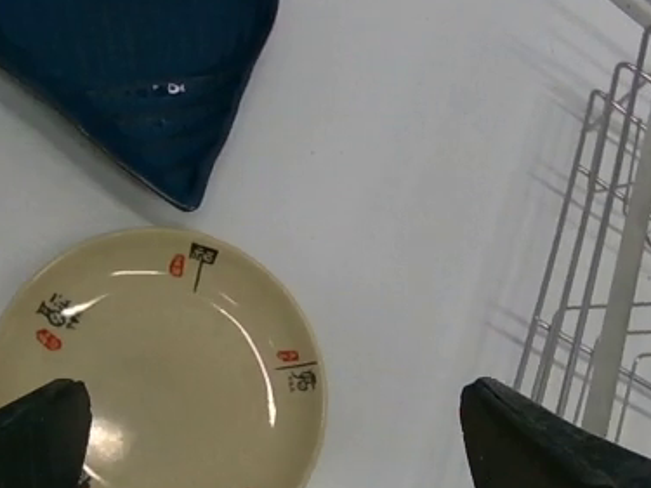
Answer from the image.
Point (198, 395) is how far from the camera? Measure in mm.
I'd say 308 mm.
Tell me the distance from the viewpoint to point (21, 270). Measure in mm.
301 mm from the camera.
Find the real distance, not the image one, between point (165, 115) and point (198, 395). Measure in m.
Looks like 0.134 m.
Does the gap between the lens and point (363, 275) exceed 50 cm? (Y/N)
N
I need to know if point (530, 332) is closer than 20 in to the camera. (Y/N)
Y
